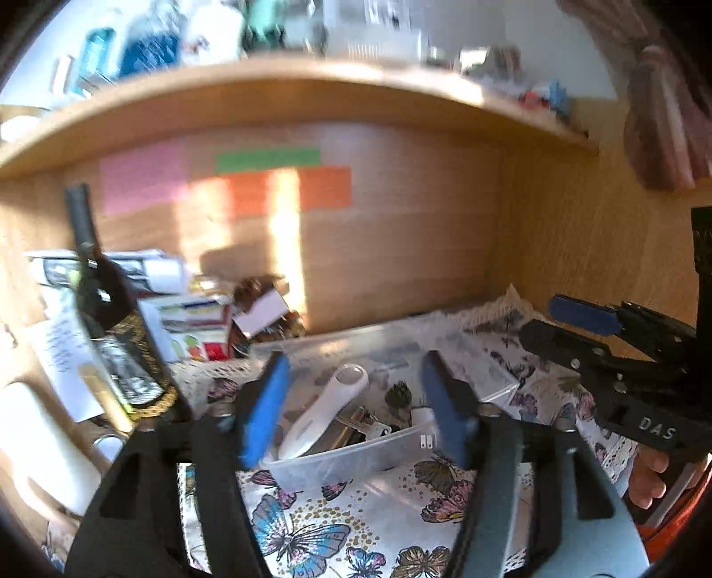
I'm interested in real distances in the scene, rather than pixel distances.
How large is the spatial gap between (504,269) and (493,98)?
0.39 m

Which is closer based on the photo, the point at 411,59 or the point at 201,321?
the point at 411,59

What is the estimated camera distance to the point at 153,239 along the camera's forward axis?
1.008 ft

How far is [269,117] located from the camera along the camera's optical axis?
0.26 metres

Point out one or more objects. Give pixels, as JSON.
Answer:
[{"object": "dark wine bottle", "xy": [107, 311]}, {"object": "butterfly cloth", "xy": [312, 525]}, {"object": "side wall", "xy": [601, 249]}, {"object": "clear plastic tray", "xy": [338, 458]}]

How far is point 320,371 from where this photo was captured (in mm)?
358

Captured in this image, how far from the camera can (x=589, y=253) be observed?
30.3 centimetres

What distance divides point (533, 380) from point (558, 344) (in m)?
0.28

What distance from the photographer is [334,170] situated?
0.36 metres

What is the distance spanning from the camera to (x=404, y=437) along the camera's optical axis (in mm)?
196

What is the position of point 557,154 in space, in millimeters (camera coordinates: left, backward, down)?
(-330, -316, -217)

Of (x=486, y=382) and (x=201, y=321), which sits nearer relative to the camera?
(x=201, y=321)

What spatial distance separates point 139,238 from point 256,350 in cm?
24.4

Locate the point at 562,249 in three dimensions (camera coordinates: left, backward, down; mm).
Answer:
(-341, -354, -63)

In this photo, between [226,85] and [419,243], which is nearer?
[226,85]

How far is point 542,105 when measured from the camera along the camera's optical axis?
19.1 cm

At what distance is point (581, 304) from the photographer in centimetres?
13.7

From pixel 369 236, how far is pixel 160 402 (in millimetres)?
370
